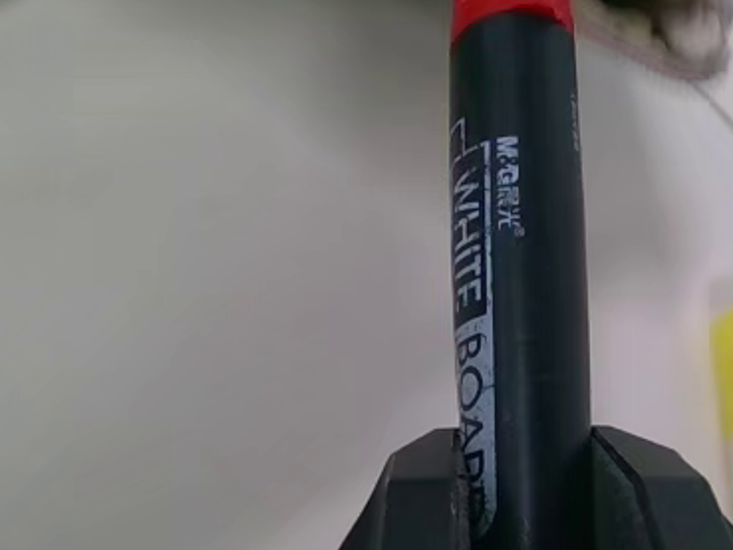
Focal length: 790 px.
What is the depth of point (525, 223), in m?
0.10
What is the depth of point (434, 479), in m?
0.08
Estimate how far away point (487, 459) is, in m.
0.09
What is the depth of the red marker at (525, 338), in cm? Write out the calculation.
Real size ~ 1.6 cm
Endpoints: (455, 341), (588, 336)
Apparent size = sqrt((588 - 455)**2 + (341 - 336)**2) = 133 px
Distance = focal length * real size / apparent size = 790 * 1.6 / 133 = 9.5 cm
